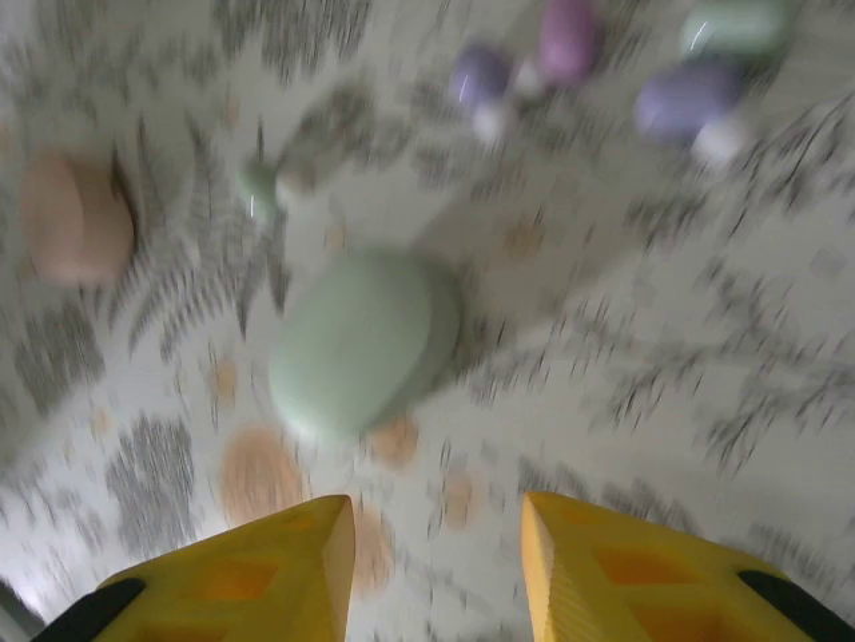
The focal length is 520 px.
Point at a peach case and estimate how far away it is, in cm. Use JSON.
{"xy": [74, 214], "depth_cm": 20.0}
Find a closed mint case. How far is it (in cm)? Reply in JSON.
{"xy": [354, 340], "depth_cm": 13.4}
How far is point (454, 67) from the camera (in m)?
0.15
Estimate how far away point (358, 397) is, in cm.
13.3
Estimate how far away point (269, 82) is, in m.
0.19
